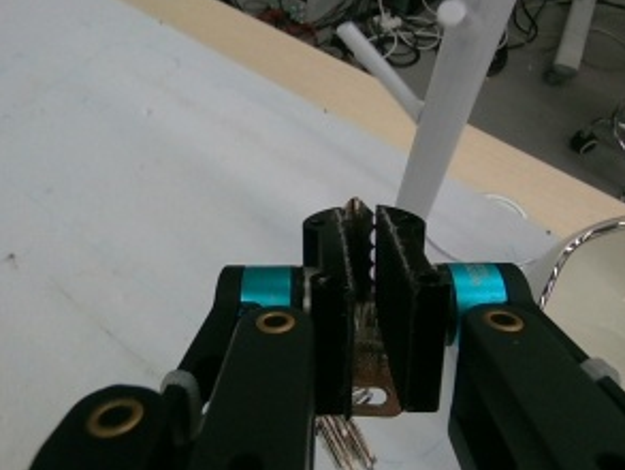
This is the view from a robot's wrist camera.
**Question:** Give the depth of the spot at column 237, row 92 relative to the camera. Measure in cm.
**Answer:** The camera is 40.5 centimeters from the spot at column 237, row 92.

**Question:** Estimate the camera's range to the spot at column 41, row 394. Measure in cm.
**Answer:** I'd estimate 27.2 centimeters.

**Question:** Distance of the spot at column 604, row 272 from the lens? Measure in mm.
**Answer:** Somewhere near 252 millimeters.

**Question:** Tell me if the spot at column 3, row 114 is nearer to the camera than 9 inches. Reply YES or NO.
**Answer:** NO.

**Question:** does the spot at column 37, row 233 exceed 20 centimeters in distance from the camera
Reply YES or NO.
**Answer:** YES.

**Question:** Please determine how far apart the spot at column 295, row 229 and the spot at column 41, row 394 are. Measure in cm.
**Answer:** Somewhere around 18.8 centimeters.

